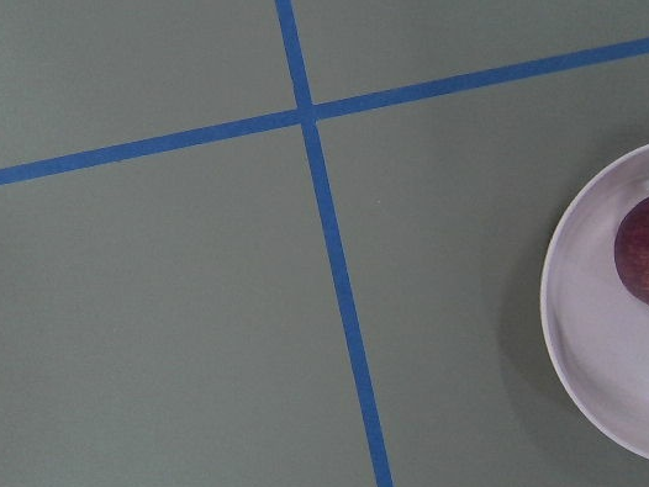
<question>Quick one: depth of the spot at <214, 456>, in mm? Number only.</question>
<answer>360</answer>
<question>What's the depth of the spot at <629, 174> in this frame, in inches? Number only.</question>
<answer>14.1</answer>
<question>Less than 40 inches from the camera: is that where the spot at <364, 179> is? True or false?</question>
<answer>true</answer>
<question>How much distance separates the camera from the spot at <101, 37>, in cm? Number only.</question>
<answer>35.9</answer>
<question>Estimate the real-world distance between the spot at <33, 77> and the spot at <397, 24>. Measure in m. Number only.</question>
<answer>0.235</answer>
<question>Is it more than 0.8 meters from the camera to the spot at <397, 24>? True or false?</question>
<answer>false</answer>
